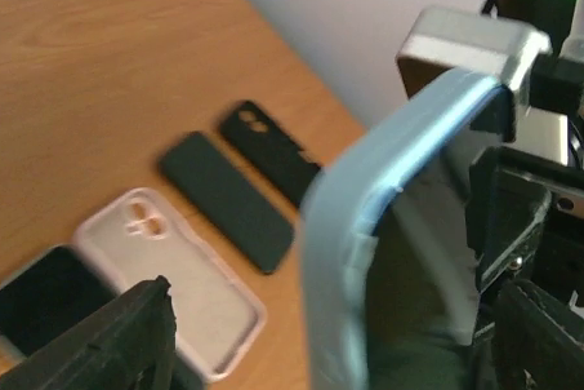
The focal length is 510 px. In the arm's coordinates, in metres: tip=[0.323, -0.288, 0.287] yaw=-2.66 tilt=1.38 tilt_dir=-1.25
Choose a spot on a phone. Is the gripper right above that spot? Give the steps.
Phone: at (52, 293)
Spot straight below the gripper: below the image
Offset right in the image ≈ -0.016 m
Offset up in the image ≈ 0.128 m
Image right, in the arm's axes = (cos(yaw), sin(yaw)) = (cos(-2.66), sin(-2.66)) = (-0.886, -0.463)
Image up, in the arm's axes = (-sin(yaw), cos(yaw)) = (0.463, -0.886)
Move = offset right × image right + offset up × image up = -0.016 × (-0.886, -0.463) + 0.128 × (0.463, -0.886) = (0.073, -0.106) m
New position = tip + move = (0.323, -0.288) + (0.073, -0.106) = (0.396, -0.394) m
Length of the move = √(0.073² + (-0.106)²) = 0.129 m
Lined up (within 0.02 m)? 0.129 ≥ 0.02, so no
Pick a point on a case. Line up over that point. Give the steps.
Case: at (138, 240)
Spot straight below the gripper: below the image
Offset right in the image ≈ 0.024 m
Offset up in the image ≈ 0.195 m
Image right, in the arm's axes = (cos(yaw), sin(yaw)) = (cos(-2.66), sin(-2.66)) = (-0.886, -0.463)
Image up, in the arm's axes = (-sin(yaw), cos(yaw)) = (0.463, -0.886)
Move = offset right × image right + offset up × image up = 0.024 × (-0.886, -0.463) + 0.195 × (0.463, -0.886) = (0.069, -0.184) m
New position = tip + move = (0.323, -0.288) + (0.069, -0.184) = (0.392, -0.472) m
Length of the move = √(0.069² + (-0.184)²) = 0.197 m
Already lined up (within 0.02 m)? 0.197 ≥ 0.02, so no
